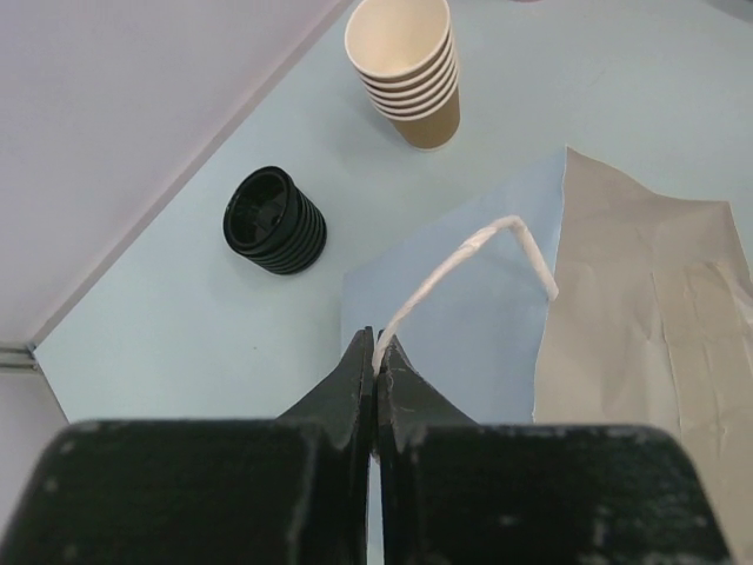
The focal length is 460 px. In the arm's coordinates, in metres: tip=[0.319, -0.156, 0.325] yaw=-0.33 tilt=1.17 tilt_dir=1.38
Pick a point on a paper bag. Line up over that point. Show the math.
Paper bag: at (647, 344)
Going straight down, the gripper lands at: (482, 385)
Gap right in the picture: about 0.148 m
Gap up in the picture: about 0.033 m
Picture right, in the arm's axes = (cos(yaw), sin(yaw)) = (cos(-0.33), sin(-0.33)) = (0.946, -0.324)
Picture up, in the arm's axes = (-sin(yaw), cos(yaw)) = (0.324, 0.946)
Move = gap right * picture right + gap up * picture up = 0.148 * (0.946, -0.324) + 0.033 * (0.324, 0.946) = (0.151, -0.017) m
Target = tip + move = (0.319, -0.156) + (0.151, -0.017) = (0.470, -0.173) m
Distance to move = sqrt(0.151^2 + (-0.017)^2) = 0.152 m
Already lined up (within 0.02 m)? 0.152 >= 0.02, so no
